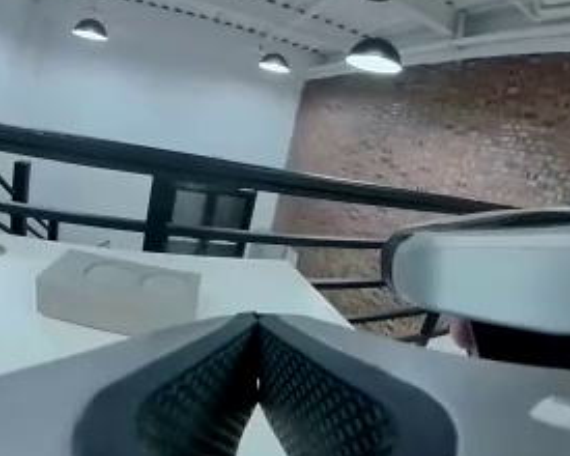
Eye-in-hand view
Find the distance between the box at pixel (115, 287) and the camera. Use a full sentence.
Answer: From the viewpoint of this photo, the box at pixel (115, 287) is 43 cm away.
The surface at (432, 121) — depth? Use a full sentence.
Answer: The surface at (432, 121) has a depth from the camera of 329 cm.
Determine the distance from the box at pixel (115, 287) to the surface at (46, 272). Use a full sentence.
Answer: The segment joining the box at pixel (115, 287) and the surface at (46, 272) has a length of 10 cm.
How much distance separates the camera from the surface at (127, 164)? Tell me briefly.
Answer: The camera depth at the surface at (127, 164) is 77 cm.
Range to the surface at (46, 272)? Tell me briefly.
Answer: The depth of the surface at (46, 272) is 39 cm.
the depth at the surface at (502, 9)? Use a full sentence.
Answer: In camera coordinates, the surface at (502, 9) has a depth of 242 cm.
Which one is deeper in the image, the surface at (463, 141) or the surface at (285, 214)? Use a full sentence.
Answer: Comparing how far the surface at (285, 214) and the surface at (463, 141) are from the camera, the farther is the surface at (285, 214).
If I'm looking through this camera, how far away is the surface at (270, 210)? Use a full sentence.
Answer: Along the camera's viewing axis, the surface at (270, 210) is 678 cm out.
